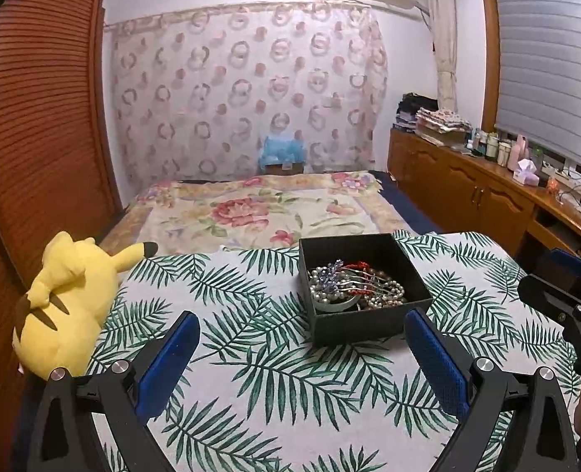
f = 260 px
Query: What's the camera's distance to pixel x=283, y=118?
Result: Somewhere near 193.6 cm.
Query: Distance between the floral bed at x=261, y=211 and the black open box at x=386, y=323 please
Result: Best guess: 95.5 cm.
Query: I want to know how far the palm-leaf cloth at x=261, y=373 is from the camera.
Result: The palm-leaf cloth at x=261, y=373 sits about 22.9 cm away.
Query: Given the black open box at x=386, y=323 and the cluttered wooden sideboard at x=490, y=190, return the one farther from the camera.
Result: Probably the cluttered wooden sideboard.
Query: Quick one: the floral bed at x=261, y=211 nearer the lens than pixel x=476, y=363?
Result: no
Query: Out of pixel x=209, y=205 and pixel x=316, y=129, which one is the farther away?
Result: The more distant is pixel x=316, y=129.
